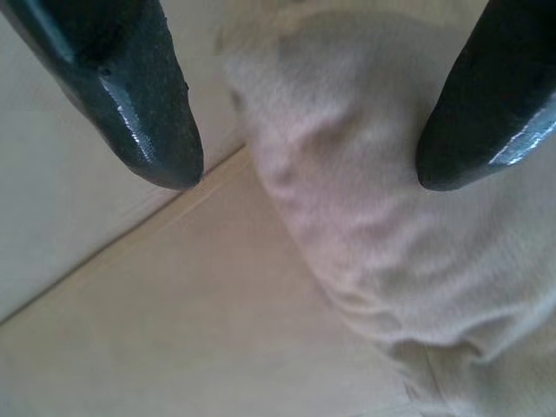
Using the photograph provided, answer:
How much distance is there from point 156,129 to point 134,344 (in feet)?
1.19

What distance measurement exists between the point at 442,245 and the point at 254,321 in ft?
0.72

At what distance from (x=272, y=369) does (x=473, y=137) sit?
302 millimetres

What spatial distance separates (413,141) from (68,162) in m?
0.28

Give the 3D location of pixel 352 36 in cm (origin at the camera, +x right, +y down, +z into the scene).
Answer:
(2.0, -4.6, 9.3)

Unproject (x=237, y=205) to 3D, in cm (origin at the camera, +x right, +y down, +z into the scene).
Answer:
(-2.9, -0.4, 25.0)

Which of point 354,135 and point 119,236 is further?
point 119,236

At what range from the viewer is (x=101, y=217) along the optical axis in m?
0.32

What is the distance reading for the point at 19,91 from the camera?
0.821 feet

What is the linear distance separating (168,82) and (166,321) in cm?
31.4

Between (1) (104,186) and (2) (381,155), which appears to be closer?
(2) (381,155)

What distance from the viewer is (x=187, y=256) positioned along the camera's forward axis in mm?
301

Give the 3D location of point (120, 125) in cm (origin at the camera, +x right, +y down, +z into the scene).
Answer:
(-2.9, -1.6, 6.4)

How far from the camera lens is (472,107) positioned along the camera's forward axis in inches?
2.94

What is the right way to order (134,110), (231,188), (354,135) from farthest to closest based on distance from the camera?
(231,188) → (354,135) → (134,110)

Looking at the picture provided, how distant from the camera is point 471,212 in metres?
0.11

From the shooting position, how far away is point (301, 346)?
0.975ft

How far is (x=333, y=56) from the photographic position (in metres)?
0.09

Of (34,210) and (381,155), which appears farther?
(34,210)

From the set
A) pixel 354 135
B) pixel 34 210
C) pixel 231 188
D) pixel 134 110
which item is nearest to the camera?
pixel 134 110

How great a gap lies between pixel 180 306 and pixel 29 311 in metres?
0.23

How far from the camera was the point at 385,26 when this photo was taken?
0.09 metres

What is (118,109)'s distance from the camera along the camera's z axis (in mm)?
60
